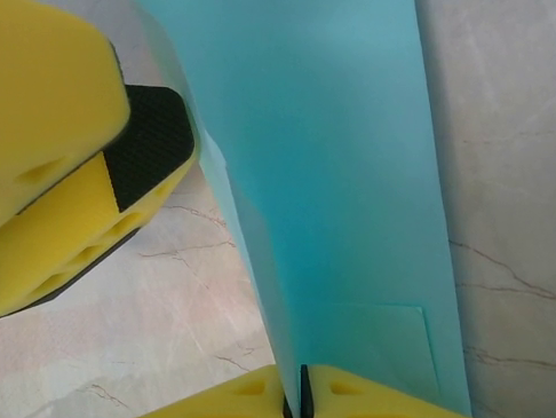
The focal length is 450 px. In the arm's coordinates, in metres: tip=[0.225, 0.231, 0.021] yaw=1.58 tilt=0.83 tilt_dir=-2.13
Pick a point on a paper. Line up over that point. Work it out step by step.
Paper: at (294, 38)
Going straight down, the gripper lands at: (333, 369)
Error right in the picture ≈ -0.009 m
Error up in the picture ≈ 0.075 m
Picture right, in the arm's axes = (cos(yaw), sin(yaw)) = (cos(1.58), sin(1.58)) = (-0.009, 1.000)
Picture up, in the arm's axes = (-sin(yaw), cos(yaw)) = (-1.000, -0.009)
Move = error right · picture right + error up · picture up = -0.009 · (-0.009, 1.000) + 0.075 · (-1.000, -0.009) = (-0.075, -0.010) m
Goal = tip + move = (0.225, 0.231) + (-0.075, -0.010) = (0.150, 0.221) m
Length of the move = √((-0.075)² + (-0.010)²) = 0.076 m
Already lined up (within 0.02 m)? 0.076 ≥ 0.02, so no
